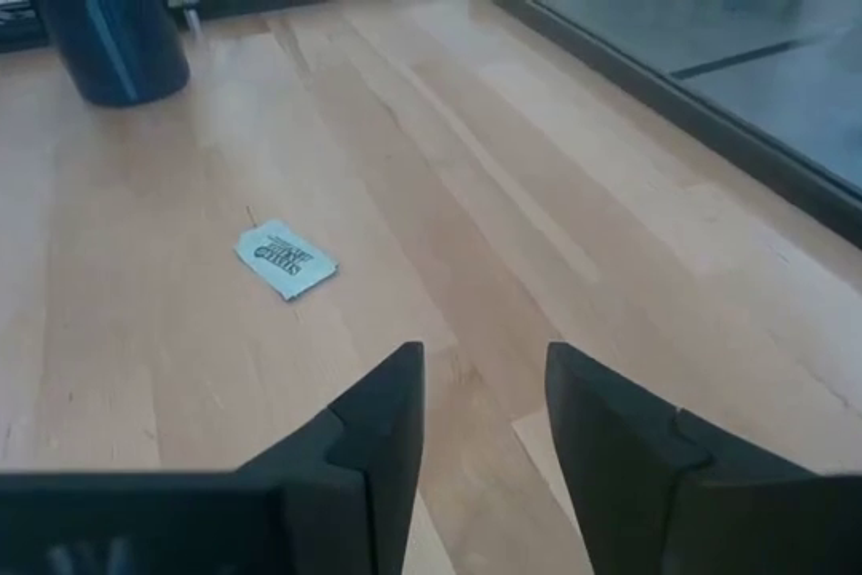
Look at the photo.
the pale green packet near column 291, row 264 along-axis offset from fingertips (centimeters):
19
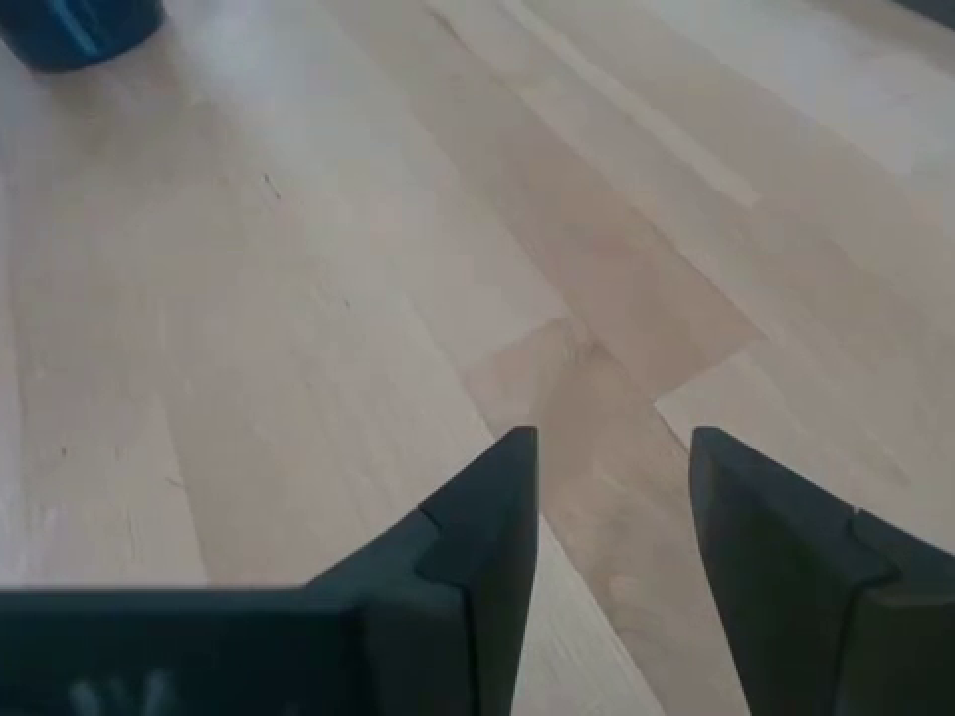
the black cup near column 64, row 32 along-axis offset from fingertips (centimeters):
31
